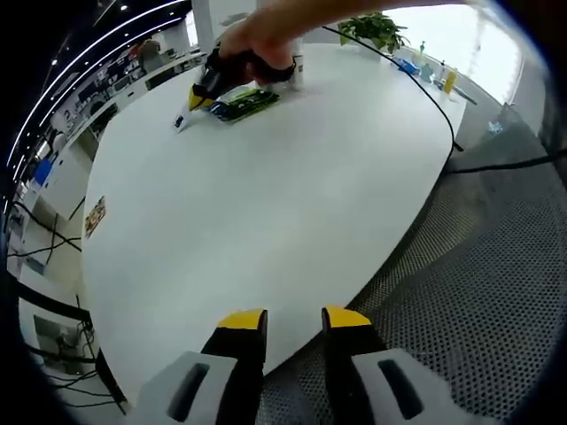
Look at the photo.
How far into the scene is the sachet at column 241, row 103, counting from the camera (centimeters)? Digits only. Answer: 28.2
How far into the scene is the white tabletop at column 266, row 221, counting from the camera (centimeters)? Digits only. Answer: 16.9
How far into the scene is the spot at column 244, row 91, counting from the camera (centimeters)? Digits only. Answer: 31.1
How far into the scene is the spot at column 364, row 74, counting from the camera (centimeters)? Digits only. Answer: 41.1
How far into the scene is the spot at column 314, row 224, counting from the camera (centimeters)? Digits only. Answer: 16.7
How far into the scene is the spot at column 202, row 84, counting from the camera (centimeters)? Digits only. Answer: 20.1
